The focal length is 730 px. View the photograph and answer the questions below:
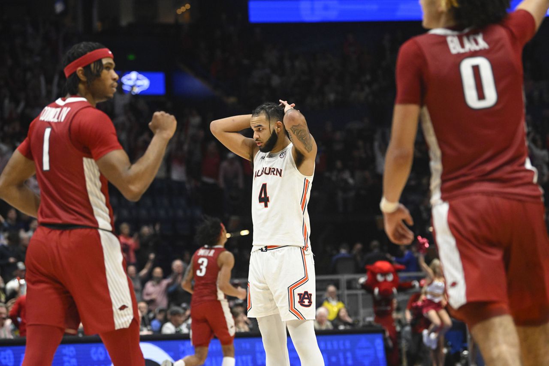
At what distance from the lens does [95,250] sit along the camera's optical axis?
3.90 metres

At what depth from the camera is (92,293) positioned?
387 cm

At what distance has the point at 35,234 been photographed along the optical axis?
400 centimetres

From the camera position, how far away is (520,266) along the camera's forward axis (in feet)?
9.89

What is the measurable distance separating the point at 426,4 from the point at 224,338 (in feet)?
20.4

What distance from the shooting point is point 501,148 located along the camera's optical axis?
10.0 feet

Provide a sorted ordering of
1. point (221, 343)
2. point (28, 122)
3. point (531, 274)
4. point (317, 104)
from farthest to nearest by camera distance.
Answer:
point (317, 104), point (28, 122), point (221, 343), point (531, 274)

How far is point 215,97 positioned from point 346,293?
995 centimetres

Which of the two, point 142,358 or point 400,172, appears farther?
point 142,358

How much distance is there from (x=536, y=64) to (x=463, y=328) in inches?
484

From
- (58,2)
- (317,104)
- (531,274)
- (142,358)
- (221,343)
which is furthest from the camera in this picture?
(58,2)

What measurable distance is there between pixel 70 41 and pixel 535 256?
1959 cm

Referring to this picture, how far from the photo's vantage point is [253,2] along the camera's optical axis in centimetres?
2333

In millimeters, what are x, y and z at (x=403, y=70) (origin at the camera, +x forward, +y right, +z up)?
(3117, 555, 485)

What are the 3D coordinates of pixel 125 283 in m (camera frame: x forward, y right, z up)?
(3.99, -0.82, -0.55)

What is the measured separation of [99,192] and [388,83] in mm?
19186

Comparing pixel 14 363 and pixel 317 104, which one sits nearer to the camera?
pixel 14 363

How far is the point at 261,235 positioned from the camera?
233 inches

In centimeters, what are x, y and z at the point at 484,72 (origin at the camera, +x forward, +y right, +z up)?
(307, 89, 47)

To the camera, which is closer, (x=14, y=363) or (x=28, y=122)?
(x=14, y=363)

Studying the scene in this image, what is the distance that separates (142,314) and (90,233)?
8676 millimetres

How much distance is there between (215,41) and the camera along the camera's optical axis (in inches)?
906

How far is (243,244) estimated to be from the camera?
55.8 feet
